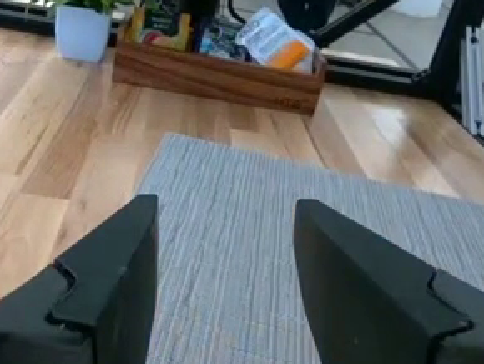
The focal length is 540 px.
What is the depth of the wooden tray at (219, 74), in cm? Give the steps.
Actual size ≈ 24.2 cm
Edge pixels: (115, 72), (323, 84)
Size in pixels = √((323 - 115)² + (84 - 72)²) = 208 px
Distance = focal length · actual size / size in pixels = 540 · 24.2 / 208 = 62.8 cm
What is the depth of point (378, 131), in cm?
62.8
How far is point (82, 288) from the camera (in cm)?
6.7
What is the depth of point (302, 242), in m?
0.100
